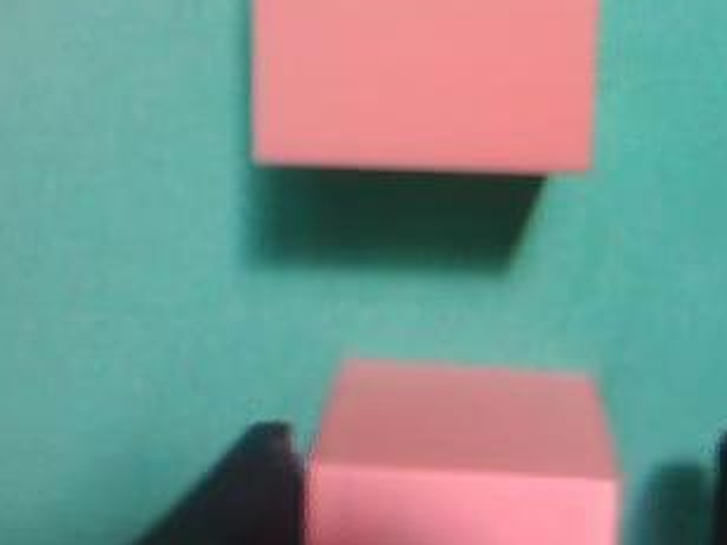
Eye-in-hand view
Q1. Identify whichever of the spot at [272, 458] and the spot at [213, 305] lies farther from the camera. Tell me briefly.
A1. the spot at [213, 305]

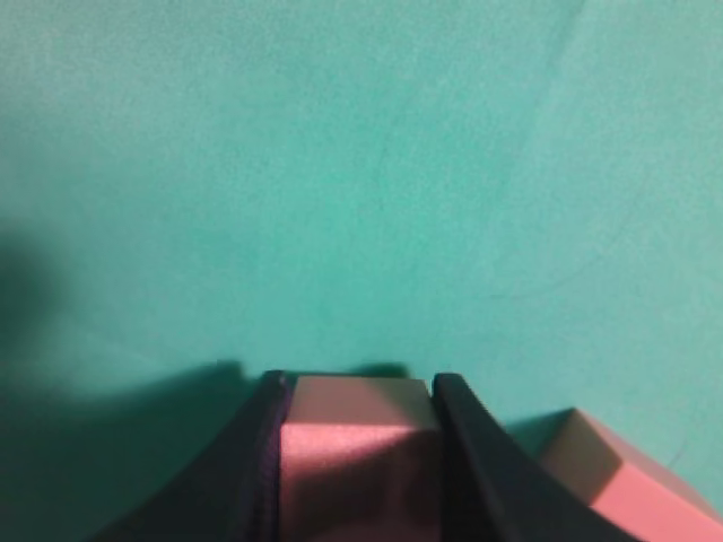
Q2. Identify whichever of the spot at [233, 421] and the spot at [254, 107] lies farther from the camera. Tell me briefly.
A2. the spot at [254, 107]

